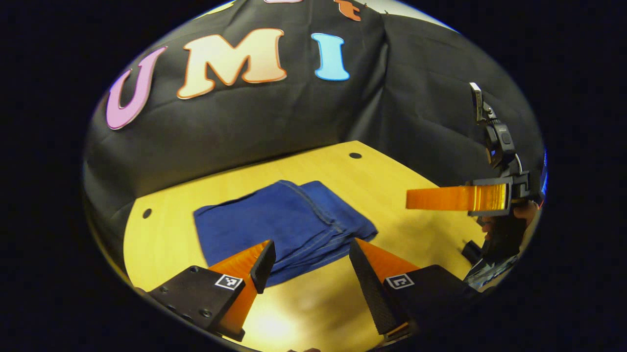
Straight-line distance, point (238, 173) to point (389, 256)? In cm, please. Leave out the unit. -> 50.4
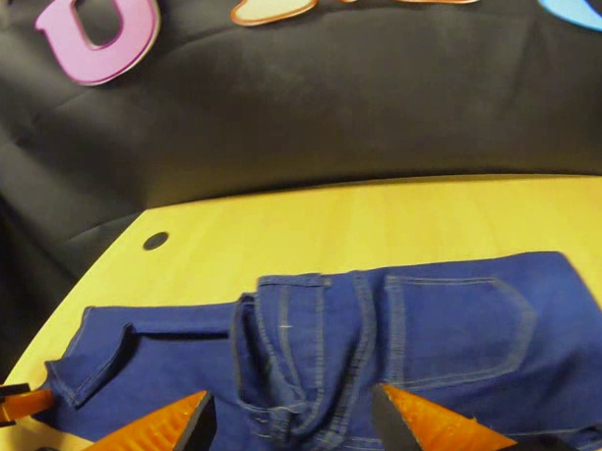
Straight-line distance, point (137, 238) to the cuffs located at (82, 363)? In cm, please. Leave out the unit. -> 36.2
